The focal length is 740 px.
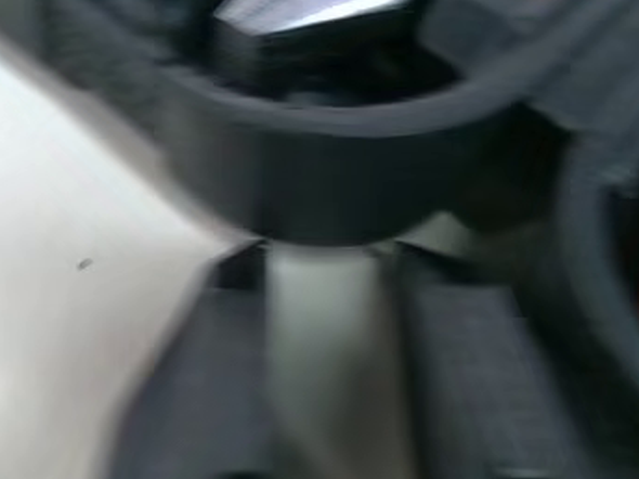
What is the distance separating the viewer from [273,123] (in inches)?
2.90

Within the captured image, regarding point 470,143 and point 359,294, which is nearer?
point 470,143

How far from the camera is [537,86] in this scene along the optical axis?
0.080 meters

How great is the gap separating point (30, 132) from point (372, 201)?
0.061 metres

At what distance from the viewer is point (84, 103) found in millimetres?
116

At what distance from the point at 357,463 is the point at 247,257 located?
0.093 ft

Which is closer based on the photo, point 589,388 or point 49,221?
point 589,388

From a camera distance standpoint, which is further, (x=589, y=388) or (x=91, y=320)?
(x=91, y=320)

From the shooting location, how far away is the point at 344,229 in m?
0.085

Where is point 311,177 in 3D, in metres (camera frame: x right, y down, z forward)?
(-0.001, -0.007, 0.078)

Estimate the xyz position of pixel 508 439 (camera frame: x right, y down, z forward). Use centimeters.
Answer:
(1.6, 1.7, 6.4)

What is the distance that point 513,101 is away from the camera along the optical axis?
0.079m

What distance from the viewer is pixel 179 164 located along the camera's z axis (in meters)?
0.087

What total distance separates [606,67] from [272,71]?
0.126ft

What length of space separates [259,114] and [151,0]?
2.4cm

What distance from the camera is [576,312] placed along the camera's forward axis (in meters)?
0.073

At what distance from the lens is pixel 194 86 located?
0.078 m

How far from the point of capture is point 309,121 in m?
0.074

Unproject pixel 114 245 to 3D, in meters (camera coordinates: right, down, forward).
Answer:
(-0.029, 0.001, 0.103)

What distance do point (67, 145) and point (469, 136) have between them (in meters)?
0.064
